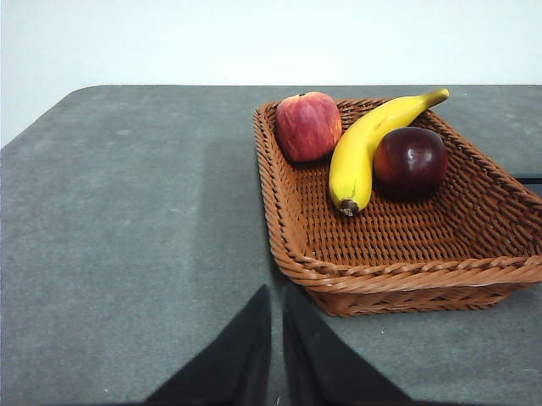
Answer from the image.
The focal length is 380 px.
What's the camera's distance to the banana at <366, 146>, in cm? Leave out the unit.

37.2

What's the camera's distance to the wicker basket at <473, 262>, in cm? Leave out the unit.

21.6

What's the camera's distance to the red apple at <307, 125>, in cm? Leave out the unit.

38.1

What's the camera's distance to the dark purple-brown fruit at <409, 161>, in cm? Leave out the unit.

33.2

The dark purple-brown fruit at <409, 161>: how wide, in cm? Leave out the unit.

6.3

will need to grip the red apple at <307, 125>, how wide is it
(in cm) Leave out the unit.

6.8

